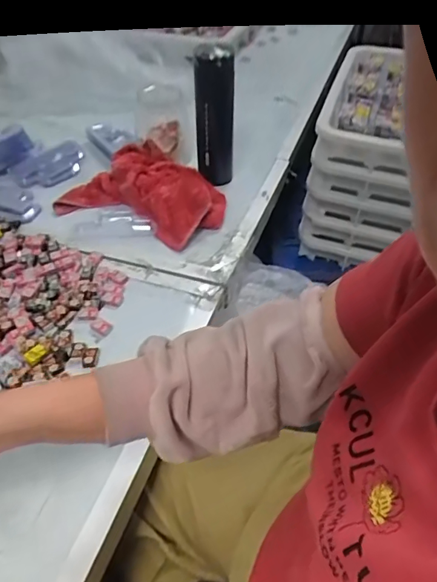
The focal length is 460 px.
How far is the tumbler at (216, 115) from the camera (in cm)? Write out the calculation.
Edge pixels: (213, 45), (213, 185)
Physical size ≈ 23.9 cm
Size in pixels = 185 − 45 = 140 px
Distance from the camera = focal length × physical size ÷ size in pixels = 460 × 23.9 ÷ 140 = 78.5 cm
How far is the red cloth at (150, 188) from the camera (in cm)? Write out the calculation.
Edge pixels: (82, 185), (221, 227)
Physical size ≈ 23.9 cm
Size in pixels = √((221 − 82)² + (227 − 185)²) = 145 px
Distance from the camera = focal length × physical size ÷ size in pixels = 460 × 23.9 ÷ 145 = 75.8 cm
